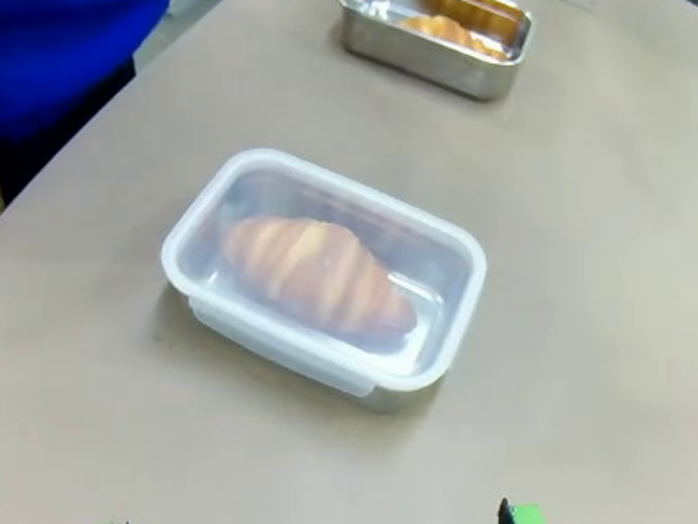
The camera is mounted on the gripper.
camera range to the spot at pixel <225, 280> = 45.8 centimeters
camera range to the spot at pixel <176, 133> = 54.1 centimeters
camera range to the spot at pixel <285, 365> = 42.4 centimeters
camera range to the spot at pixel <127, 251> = 46.4 centimeters
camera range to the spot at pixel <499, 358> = 45.9 centimeters
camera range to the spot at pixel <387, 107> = 60.0 centimeters
